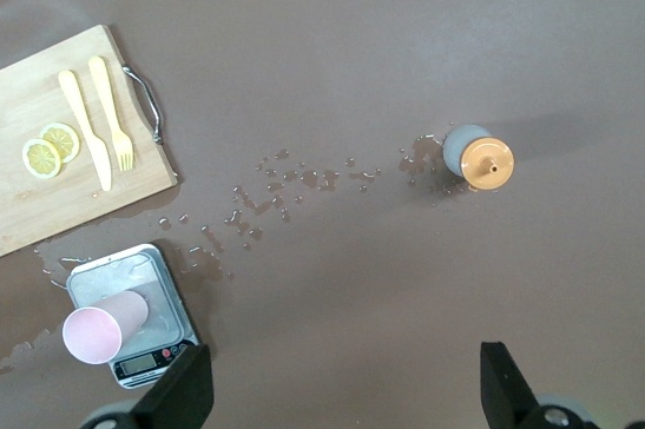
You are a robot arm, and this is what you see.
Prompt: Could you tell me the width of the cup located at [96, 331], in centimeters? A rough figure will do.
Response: About 7 cm.

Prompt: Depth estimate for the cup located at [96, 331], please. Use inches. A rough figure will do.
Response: It's roughly 22 in from the lens.

